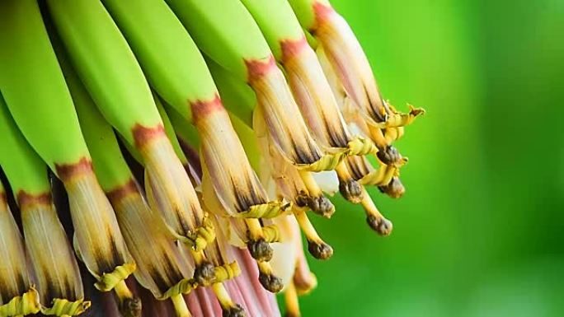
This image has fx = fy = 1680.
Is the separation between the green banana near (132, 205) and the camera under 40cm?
no
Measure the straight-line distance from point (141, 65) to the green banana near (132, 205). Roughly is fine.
5cm
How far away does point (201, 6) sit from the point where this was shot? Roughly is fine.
55cm
